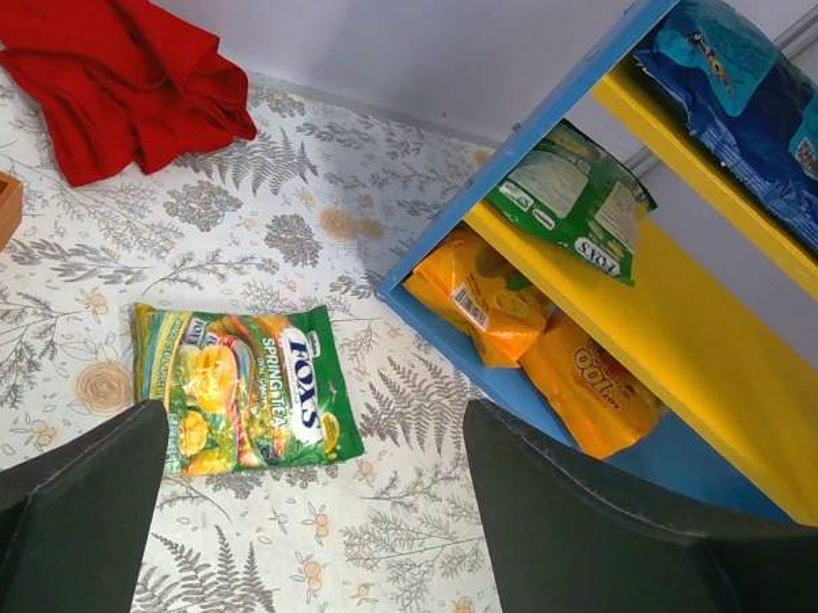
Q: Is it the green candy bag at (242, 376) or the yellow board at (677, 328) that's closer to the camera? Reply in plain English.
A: When the green candy bag at (242, 376) and the yellow board at (677, 328) are compared by distance to the camera, the closer is the green candy bag.
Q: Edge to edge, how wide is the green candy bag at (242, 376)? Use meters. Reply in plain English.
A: Measured across, the green candy bag at (242, 376) comes to 0.164 meters.
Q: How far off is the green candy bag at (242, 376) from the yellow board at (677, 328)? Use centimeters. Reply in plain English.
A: A straight line from the yellow board at (677, 328) to the green candy bag at (242, 376) would be 38.3 centimeters long.
